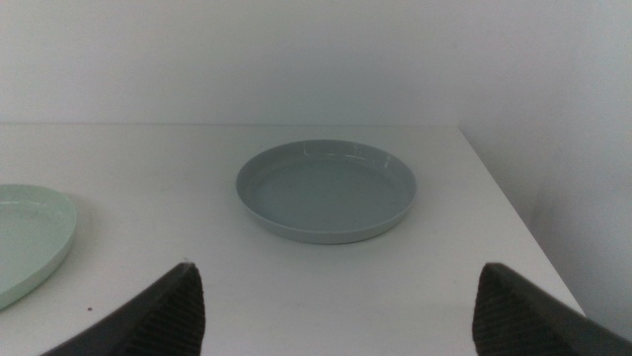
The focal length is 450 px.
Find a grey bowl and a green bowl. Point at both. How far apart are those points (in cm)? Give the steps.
Grey bowl: at (326, 190), depth ≈ 48.2 cm
Green bowl: at (29, 237), depth ≈ 39.6 cm
Gap across the image ≈ 26.7 cm
Depth gap = 48.2 - 39.6 = 8.6 cm
Total distance = √(gap across the image² + depth gap²) = √(26.7² + 8.6²) = 28.1 cm
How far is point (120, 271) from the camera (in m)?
0.36
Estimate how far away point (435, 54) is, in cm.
60.6
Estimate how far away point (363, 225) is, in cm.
42.8
